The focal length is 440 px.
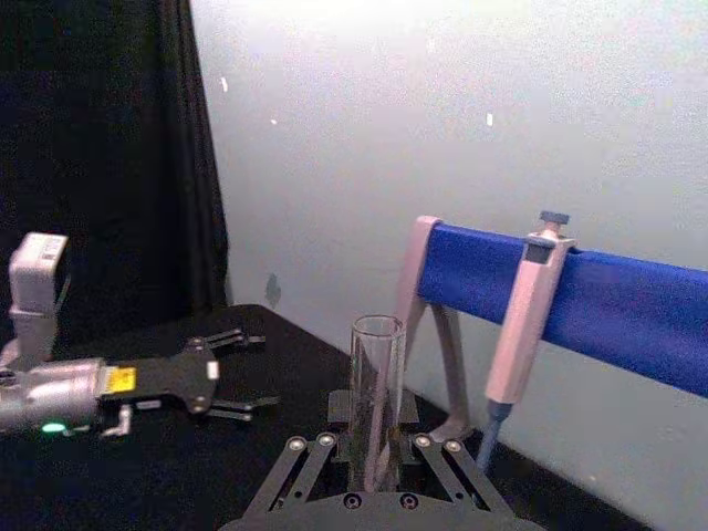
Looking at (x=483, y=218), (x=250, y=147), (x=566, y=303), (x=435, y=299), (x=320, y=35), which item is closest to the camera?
(x=566, y=303)

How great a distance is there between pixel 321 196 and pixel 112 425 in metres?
0.44

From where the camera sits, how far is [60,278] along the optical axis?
30.0 cm

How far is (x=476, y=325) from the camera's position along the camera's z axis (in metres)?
0.51

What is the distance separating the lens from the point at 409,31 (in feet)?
1.66

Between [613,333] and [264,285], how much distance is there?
0.73 meters

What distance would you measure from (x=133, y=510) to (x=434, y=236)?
387mm

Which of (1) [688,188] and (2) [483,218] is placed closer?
(1) [688,188]

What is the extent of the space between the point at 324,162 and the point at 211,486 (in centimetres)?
46.5

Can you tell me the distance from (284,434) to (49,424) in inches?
9.86

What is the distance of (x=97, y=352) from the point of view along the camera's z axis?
2.436 feet

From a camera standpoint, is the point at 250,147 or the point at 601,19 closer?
the point at 601,19

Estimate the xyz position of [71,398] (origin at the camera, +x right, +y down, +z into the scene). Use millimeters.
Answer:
(-232, 110, 357)

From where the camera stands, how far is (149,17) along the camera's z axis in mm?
873

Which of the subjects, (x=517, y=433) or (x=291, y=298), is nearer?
(x=517, y=433)

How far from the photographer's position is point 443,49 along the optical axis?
475 mm

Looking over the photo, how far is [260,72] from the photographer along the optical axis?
2.517 ft

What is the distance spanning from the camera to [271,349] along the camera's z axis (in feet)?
2.46

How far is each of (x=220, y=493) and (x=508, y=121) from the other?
1.548 ft

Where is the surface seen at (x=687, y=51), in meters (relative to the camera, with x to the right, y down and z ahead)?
(0.247, -0.158, 0.319)

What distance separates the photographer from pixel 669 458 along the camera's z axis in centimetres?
37.8

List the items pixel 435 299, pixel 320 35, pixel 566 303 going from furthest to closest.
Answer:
pixel 320 35 → pixel 435 299 → pixel 566 303

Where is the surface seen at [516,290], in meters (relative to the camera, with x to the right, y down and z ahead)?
(0.112, 0.017, 0.296)
